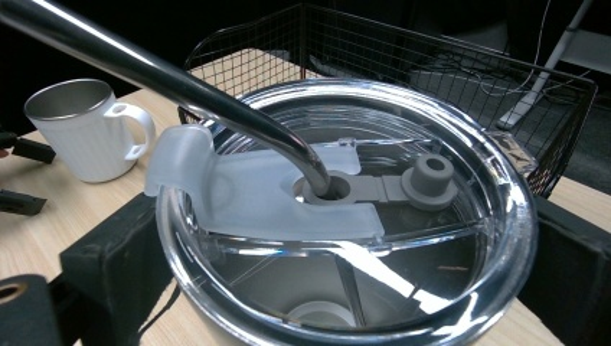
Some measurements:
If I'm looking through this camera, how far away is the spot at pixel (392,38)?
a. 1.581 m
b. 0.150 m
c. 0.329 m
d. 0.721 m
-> a
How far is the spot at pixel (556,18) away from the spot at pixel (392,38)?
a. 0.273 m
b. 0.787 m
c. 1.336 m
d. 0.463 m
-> b
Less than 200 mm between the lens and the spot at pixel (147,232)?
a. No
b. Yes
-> b
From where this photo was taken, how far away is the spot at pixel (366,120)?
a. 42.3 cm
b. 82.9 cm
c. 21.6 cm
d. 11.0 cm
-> d
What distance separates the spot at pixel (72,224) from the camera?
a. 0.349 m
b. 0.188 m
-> a
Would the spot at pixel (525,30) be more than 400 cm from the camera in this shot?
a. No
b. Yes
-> a
